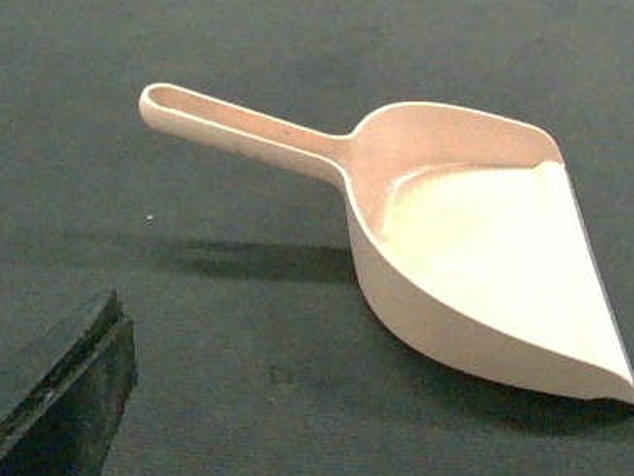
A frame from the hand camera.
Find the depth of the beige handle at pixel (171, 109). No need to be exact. 15 in
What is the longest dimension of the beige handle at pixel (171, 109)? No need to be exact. 5 in
